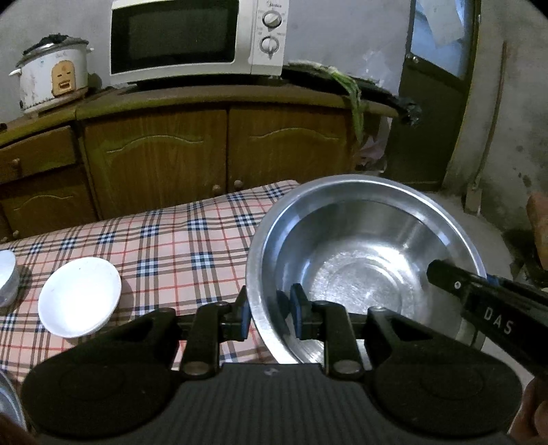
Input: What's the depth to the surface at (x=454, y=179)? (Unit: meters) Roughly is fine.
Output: 1.80m
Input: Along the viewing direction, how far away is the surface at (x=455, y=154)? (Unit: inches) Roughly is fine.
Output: 66in
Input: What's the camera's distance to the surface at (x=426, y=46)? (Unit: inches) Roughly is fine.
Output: 41in
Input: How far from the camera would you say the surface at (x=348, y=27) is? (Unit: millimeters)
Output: 868mm
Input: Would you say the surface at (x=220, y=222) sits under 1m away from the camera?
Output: Yes
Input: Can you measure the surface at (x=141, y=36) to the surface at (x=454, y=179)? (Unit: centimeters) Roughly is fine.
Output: 236cm
